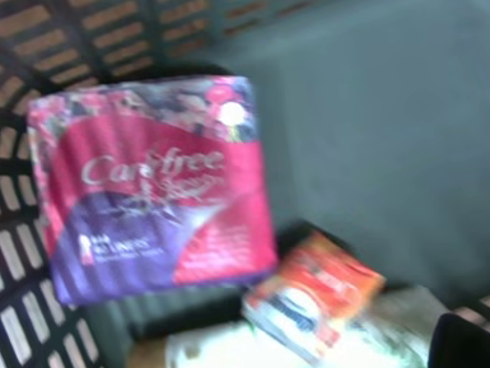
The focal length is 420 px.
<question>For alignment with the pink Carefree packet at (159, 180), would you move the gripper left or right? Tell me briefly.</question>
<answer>Left!</answer>
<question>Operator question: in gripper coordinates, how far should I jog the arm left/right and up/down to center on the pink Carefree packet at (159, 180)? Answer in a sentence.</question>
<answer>Shift 25 mm left and 22 mm down.</answer>
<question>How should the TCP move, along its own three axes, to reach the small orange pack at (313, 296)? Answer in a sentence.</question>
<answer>Move the gripper 66 mm right, 95 mm down and 127 mm forward.</answer>
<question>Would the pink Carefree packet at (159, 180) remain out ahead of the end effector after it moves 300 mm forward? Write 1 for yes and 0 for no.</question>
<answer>0</answer>
